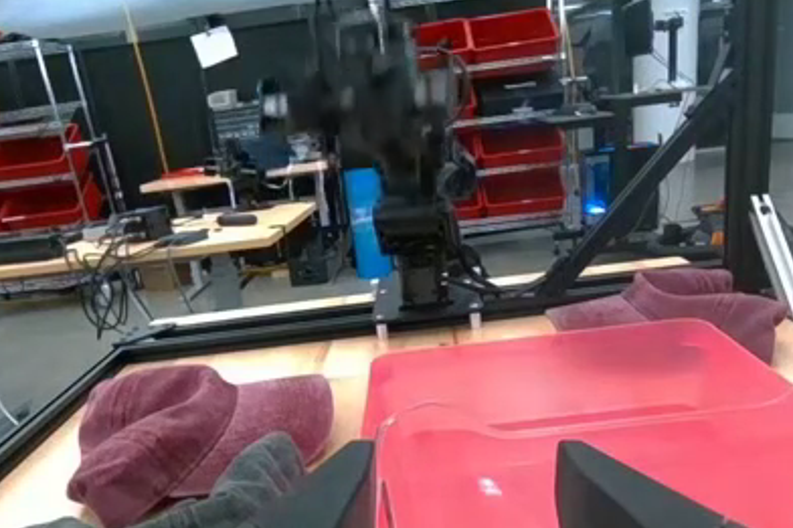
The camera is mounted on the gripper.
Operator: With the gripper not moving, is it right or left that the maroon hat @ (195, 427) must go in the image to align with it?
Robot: Right
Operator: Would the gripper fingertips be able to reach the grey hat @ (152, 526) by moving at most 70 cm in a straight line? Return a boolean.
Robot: True
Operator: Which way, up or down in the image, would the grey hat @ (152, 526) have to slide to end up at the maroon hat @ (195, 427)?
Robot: Up
